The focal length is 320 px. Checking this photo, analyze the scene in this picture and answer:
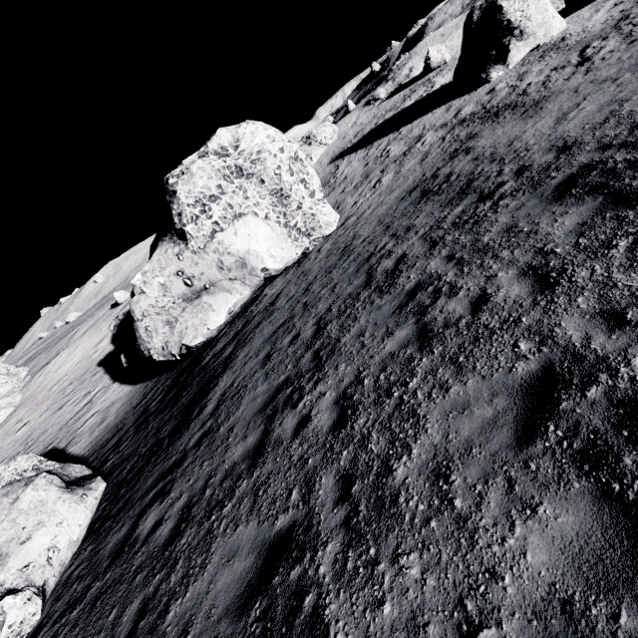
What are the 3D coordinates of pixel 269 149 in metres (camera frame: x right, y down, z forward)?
(-2.31, -7.96, 14.94)

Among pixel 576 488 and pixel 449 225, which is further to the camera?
pixel 449 225

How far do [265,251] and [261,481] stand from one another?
11.4 meters

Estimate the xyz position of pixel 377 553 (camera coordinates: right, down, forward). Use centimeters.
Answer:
(66, 264, 358)

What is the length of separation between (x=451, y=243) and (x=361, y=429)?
563 cm

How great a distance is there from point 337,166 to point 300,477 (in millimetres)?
30112

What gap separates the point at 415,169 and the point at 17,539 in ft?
66.7

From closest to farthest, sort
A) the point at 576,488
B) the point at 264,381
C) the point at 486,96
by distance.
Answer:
the point at 576,488
the point at 264,381
the point at 486,96

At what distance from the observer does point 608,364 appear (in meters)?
3.61

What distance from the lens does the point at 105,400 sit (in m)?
27.4

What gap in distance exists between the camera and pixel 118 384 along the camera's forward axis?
95.0 ft

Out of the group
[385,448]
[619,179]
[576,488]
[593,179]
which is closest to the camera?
[576,488]

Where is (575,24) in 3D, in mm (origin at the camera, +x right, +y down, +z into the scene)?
(15453, -17733, 19203)

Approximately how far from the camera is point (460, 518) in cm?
333

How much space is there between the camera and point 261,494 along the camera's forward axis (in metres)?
5.56

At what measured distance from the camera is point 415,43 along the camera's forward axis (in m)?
69.9

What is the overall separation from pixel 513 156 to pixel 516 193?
3.09 m

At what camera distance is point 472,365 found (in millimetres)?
4828

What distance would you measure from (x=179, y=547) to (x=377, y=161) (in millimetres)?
24746

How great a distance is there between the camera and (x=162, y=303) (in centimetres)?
1728

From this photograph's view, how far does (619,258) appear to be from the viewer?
15.3ft

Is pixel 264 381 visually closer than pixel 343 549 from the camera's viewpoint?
No

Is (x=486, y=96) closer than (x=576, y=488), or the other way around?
(x=576, y=488)
